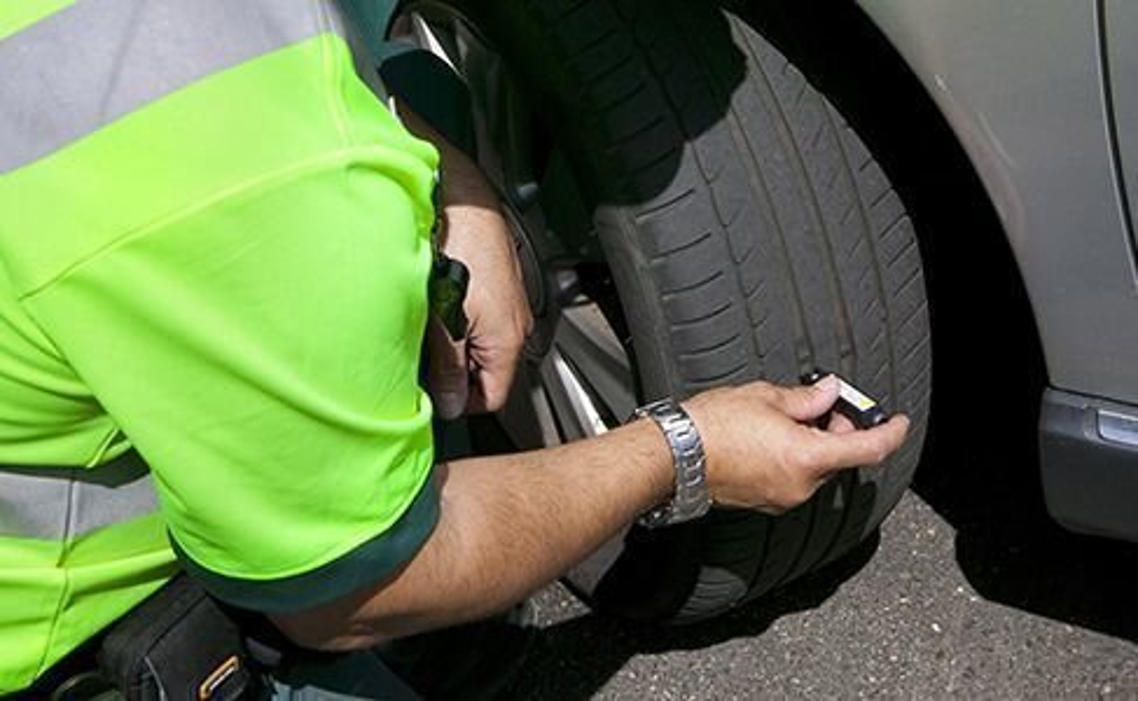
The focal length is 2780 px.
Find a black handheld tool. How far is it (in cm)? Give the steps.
Position in the image: (851, 400)
Opposite edges: (809, 372), (884, 421)
Size in the image = √((884 − 809)² + (421 − 372)²) = 90 px
Real size ≈ 5.3 cm
Distance from the camera = focal length × real size / size in the image = 2780 × 5.3 / 90 = 163.7 cm
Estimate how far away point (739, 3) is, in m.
1.66
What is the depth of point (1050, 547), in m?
1.97
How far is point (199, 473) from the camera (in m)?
1.31
